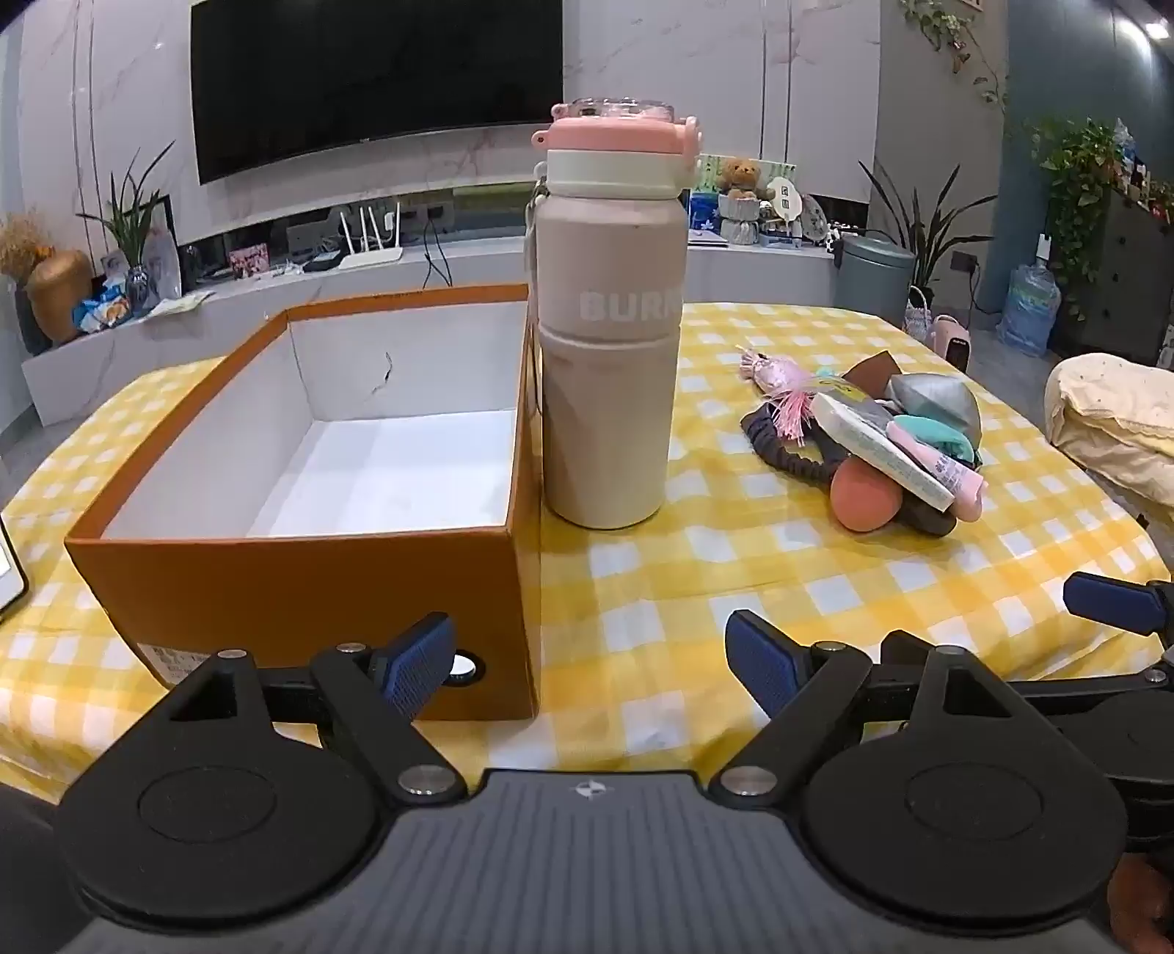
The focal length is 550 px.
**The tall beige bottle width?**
0.081 meters.

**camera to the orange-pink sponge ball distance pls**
0.320 meters.

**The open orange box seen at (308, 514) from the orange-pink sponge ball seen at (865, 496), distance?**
0.373 meters.

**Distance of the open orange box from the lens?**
0.345 meters.

